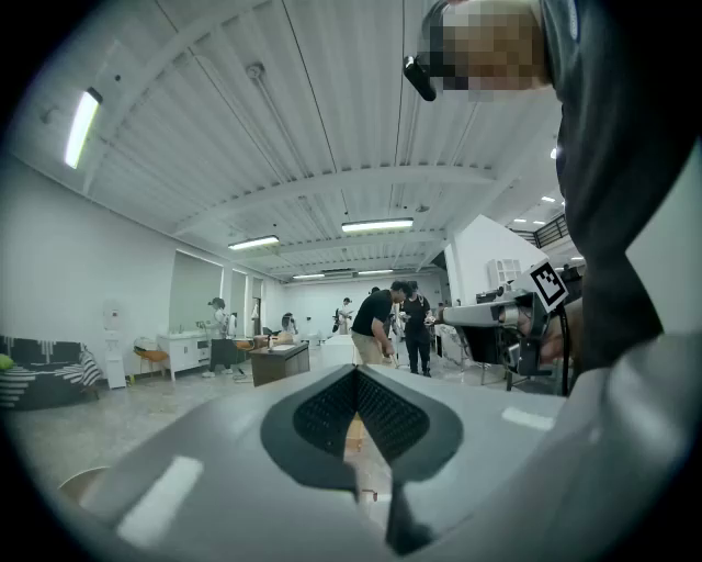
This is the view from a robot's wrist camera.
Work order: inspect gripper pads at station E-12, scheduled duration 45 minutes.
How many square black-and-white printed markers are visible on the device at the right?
There is one such marker visible.
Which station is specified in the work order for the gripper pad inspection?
Station E-12
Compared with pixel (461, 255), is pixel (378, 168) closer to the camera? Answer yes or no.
yes
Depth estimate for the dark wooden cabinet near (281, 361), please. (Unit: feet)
5.5 feet
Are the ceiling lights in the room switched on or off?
The ceiling lights are switched on.
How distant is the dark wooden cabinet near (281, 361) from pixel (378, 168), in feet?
8.3 feet
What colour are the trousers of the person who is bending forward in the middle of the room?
The trousers are beige.
